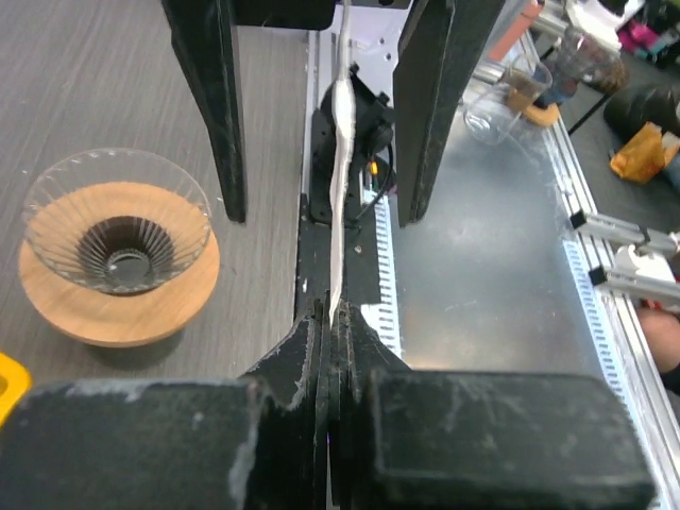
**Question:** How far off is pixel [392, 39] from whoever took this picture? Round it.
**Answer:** 43 cm

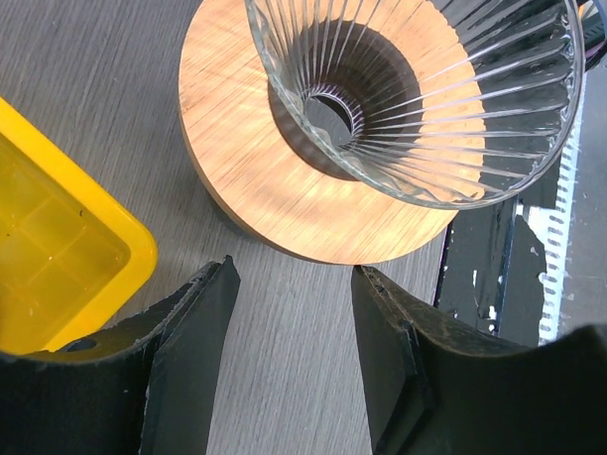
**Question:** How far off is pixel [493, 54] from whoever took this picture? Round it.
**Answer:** 13 cm

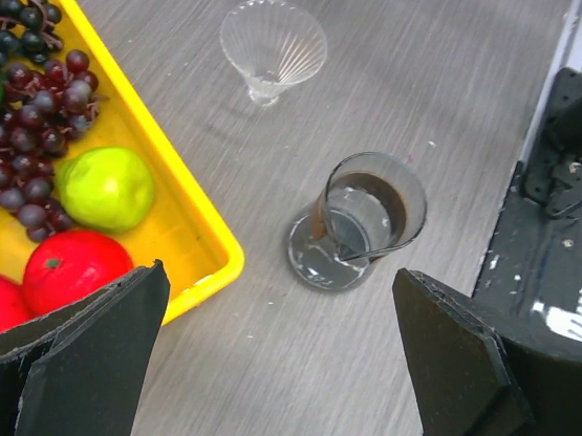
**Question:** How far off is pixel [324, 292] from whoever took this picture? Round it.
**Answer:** 38 cm

